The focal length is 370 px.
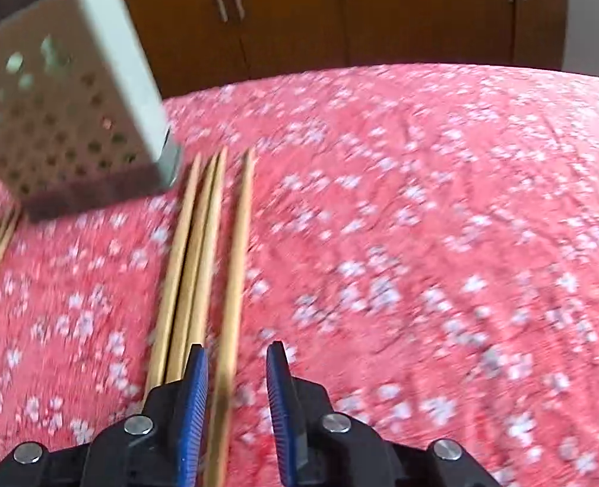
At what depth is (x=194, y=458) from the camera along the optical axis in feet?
0.236

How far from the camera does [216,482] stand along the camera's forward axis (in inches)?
4.26

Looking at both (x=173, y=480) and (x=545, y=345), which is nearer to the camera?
(x=173, y=480)

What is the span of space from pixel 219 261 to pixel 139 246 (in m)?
0.053

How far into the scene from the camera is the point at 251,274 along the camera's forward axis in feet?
0.564

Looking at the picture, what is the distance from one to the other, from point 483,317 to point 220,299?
0.119m

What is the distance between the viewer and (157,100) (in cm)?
21.5

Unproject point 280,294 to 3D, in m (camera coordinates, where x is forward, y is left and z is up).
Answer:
(0.163, 0.008, -0.023)

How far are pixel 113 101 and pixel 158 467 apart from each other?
0.183m

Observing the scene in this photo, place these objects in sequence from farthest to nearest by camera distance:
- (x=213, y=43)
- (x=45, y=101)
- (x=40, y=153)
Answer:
(x=213, y=43)
(x=40, y=153)
(x=45, y=101)

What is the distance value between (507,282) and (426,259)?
0.139ft

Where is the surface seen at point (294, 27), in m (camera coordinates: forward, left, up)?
(1.153, -0.013, 0.773)

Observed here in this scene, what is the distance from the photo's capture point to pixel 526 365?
12.5 centimetres

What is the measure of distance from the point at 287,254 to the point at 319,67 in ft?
4.272

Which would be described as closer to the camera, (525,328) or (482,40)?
(525,328)

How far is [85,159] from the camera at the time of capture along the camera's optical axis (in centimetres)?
19.7

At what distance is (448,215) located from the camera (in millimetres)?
185

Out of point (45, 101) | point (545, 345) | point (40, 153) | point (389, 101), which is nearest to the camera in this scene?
point (545, 345)

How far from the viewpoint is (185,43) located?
112.3cm

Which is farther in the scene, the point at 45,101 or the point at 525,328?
the point at 45,101

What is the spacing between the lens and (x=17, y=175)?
195 mm

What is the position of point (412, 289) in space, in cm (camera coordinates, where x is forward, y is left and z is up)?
(15.7, -5.1, -2.0)

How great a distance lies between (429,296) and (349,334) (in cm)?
4.0
